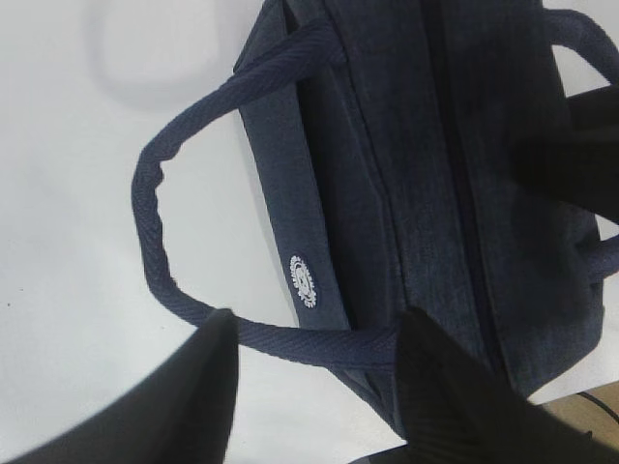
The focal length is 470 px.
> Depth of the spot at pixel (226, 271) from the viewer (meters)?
Its depth is about 0.355 meters.
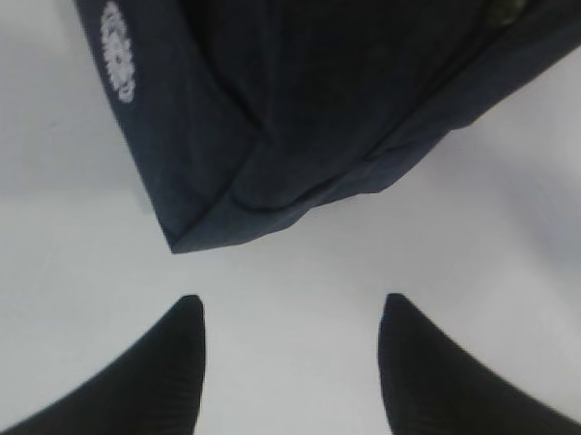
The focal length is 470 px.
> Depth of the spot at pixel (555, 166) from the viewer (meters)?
Its depth is about 0.282 meters.
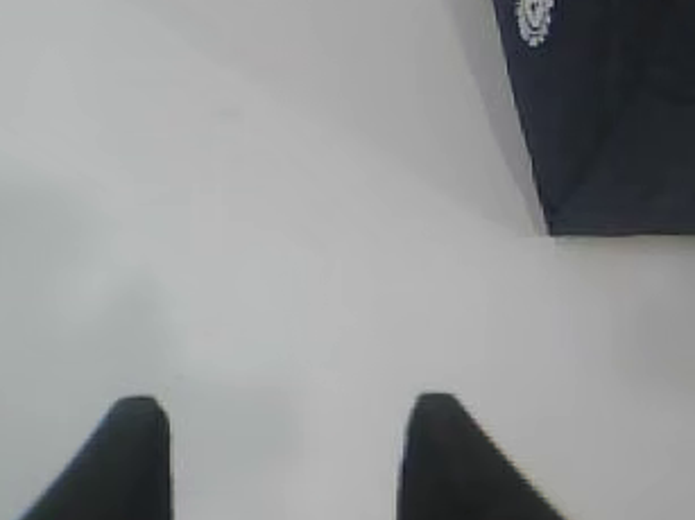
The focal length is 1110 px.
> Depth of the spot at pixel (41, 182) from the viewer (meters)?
Its depth is about 0.440 meters.
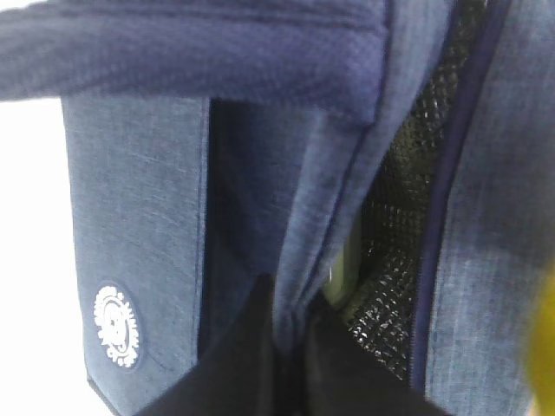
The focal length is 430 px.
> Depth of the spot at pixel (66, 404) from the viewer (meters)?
Its depth is about 0.251 meters.
